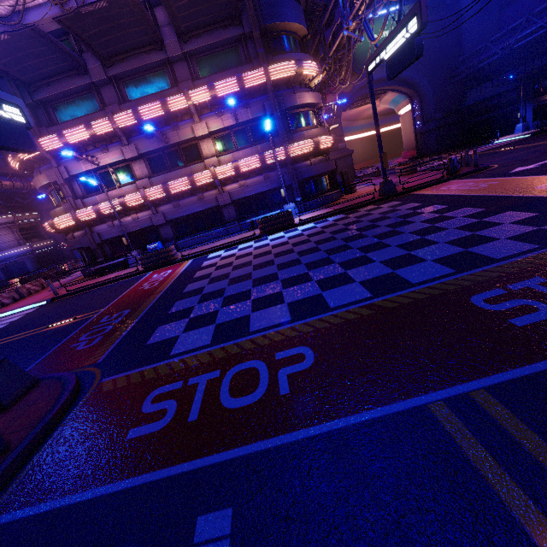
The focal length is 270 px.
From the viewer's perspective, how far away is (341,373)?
395 centimetres

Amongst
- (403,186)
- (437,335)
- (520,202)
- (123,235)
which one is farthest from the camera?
(123,235)

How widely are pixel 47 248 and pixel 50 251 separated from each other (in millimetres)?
1201

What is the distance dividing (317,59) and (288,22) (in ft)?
29.5

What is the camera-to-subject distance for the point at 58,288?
2027cm

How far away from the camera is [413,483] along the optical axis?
95.3 inches

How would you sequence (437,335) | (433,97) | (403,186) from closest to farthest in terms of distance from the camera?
(437,335)
(403,186)
(433,97)

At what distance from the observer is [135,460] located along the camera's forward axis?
355 cm

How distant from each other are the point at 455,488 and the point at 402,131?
2413 inches

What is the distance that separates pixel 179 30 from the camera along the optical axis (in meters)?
15.8

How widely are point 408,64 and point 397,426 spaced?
14276 millimetres

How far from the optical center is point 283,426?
11.1ft

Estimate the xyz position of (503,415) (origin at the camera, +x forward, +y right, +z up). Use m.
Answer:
(2.74, 2.30, -1.42)

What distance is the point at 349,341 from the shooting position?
459cm

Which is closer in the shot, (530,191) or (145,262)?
(530,191)

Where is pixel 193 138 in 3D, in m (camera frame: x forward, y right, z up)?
(18.72, -5.47, 9.27)

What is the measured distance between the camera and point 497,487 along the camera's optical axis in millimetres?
2225

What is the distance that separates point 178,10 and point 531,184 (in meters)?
19.1

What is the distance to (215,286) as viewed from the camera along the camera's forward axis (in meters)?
9.79

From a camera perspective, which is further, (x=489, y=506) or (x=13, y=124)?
(x=13, y=124)

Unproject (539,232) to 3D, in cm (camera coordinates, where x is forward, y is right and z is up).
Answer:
(635, 618, 94)

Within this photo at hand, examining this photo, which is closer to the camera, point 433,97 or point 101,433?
point 101,433

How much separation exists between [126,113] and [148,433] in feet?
64.3
